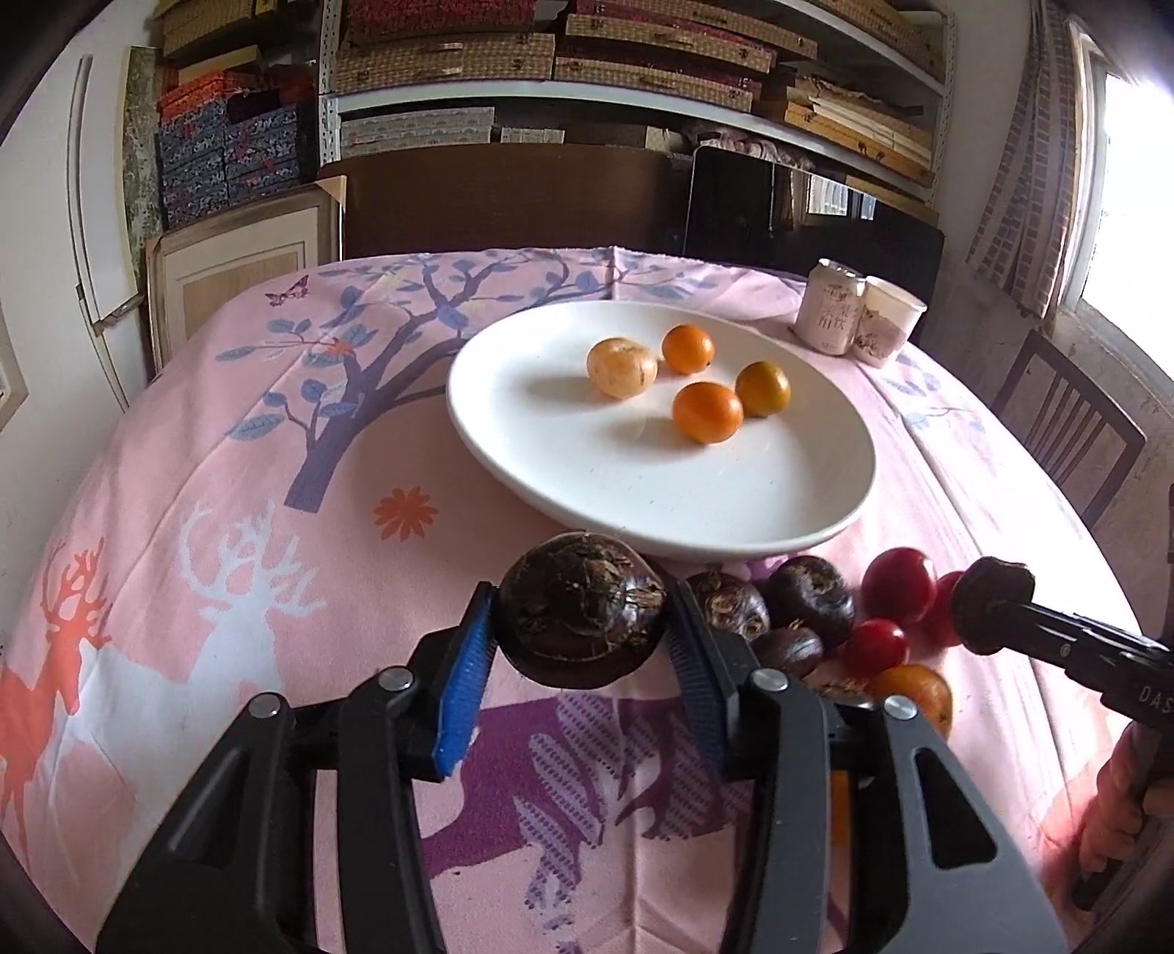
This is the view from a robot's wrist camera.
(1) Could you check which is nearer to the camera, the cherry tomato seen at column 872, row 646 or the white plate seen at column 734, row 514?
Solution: The cherry tomato
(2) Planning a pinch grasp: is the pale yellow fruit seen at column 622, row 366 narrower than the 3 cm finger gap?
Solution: No
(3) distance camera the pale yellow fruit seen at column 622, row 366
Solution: Around 26.0 cm
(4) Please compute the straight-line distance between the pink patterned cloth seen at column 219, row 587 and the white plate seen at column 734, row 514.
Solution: Around 25.6 cm
